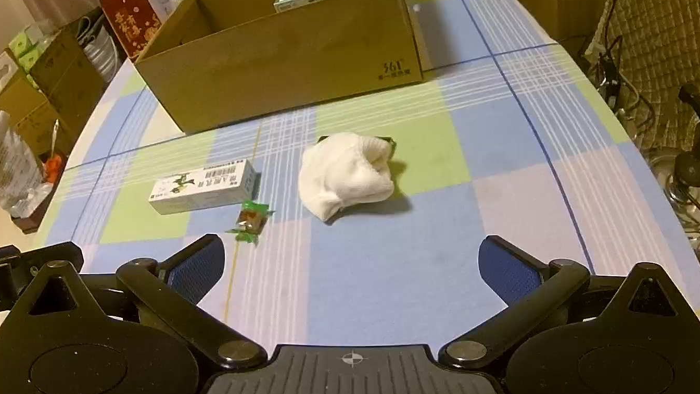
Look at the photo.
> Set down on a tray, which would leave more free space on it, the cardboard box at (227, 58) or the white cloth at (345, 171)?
The white cloth.
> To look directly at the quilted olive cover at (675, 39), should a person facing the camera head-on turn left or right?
Left.
